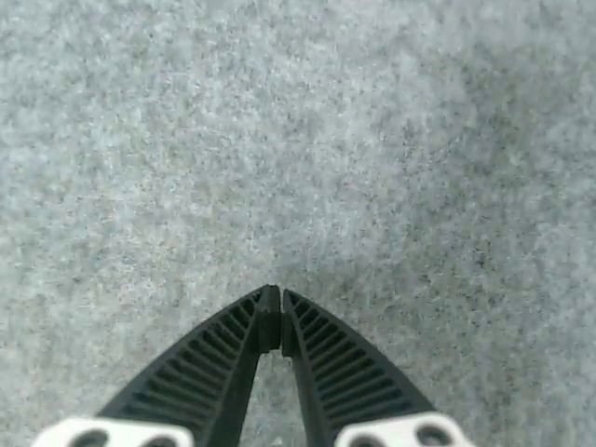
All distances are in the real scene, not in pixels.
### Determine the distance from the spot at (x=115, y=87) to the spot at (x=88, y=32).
21 mm.

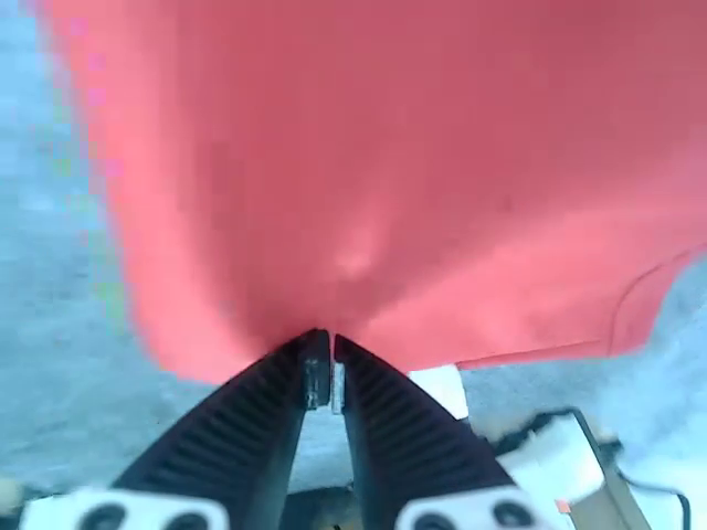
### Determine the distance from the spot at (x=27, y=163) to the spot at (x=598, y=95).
133 mm.

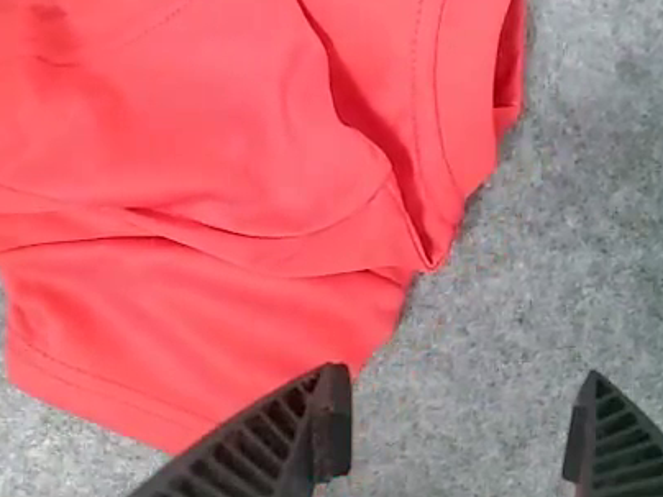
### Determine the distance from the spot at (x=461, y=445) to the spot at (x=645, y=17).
159 mm.

